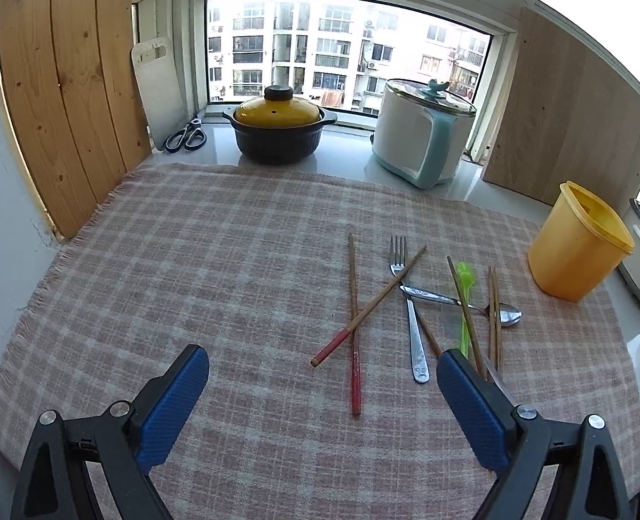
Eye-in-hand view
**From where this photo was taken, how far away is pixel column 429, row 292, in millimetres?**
about 307 mm

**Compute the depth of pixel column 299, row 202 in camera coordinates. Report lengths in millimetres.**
about 401 mm

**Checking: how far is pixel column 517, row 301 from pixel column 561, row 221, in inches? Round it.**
about 5 in

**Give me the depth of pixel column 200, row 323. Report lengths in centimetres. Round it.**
about 27 cm

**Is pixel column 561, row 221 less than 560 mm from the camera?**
yes

